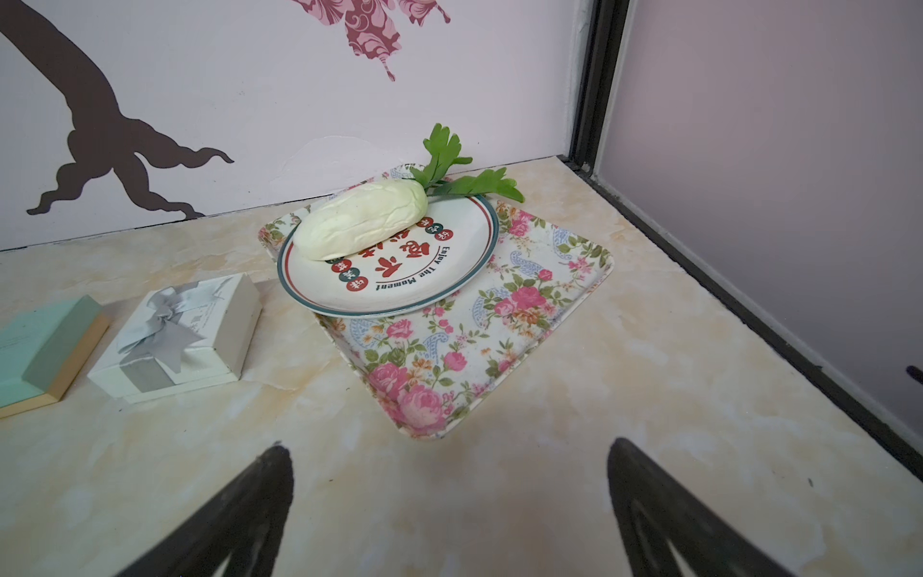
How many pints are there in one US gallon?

Eight pints

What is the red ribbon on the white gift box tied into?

The ribbon is silvery grey rather than red, and it's tied into a bow.

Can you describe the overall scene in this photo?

A marbled, cream-coloured surface holds several items against a white wall decorated with a dark tree-like design and pink patterned shapes. Toward the back are a pale oblong item and a green leafy piece, with tableware beneath them, and two boxes sit at the left. Two dark, blurry gripper fingers reach in from the bottom edge.

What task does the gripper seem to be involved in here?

It seems to be picking up or placing food-like items on a plate, though nothing is held at the moment.

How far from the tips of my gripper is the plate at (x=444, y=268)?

roughly 20.4 cm

